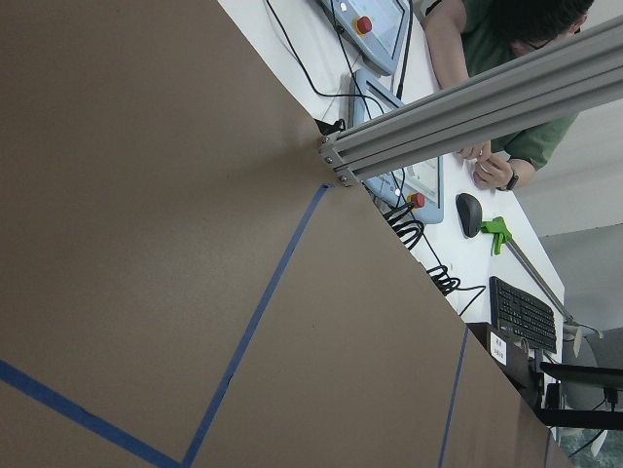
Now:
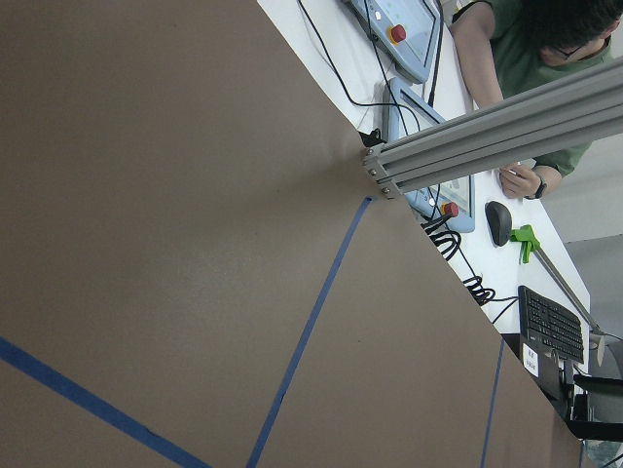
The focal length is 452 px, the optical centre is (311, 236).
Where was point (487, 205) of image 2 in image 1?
[457, 197]
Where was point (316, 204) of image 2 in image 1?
[269, 190]
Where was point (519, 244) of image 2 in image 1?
[491, 235]
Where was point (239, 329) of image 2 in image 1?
[184, 312]
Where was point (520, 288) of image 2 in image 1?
[491, 278]
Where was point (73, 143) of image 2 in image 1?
[5, 124]
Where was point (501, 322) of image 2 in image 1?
[471, 311]
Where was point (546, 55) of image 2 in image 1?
[516, 48]
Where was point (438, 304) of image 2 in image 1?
[398, 291]
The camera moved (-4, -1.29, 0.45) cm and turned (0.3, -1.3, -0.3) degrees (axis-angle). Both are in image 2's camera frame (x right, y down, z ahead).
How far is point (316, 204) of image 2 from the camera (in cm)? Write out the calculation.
Same point in image 1: (269, 190)
Lens distortion: small
With the camera's turn undone = (269, 190) rotated by (-0.3, 1.3, 0.3) degrees = (280, 192)
Parallax in x = 280 − 316 = -36 px
Pixels from centre = 280 − 311 = -31 px
Depth = (focal length × move right − pixels from centre × move ahead) / parallax = (452 × (-4) − (-31) × 0.45) / (-36) = (-1808 − (-13.95)) / (-36) = -1794.05 / (-36) = 49.8 cm
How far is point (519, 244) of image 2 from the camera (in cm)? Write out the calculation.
Same point in image 1: (491, 235)
Lens distortion: small
With the camera's turn undone = (491, 235) rotated by (-0.3, 1.3, 0.3) degrees = (503, 238)
Parallax in x = 503 − 519 = -16 px
Pixels from centre = 503 − 311 = 192 px
Depth = (focal length × move right − pixels from centre × move ahead) / parallax = (452 × (-4) − 192 × 0.45) / (-16) = (-1808 − 86.4) / (-16) = -1894.4 / (-16) = 118.4 cm
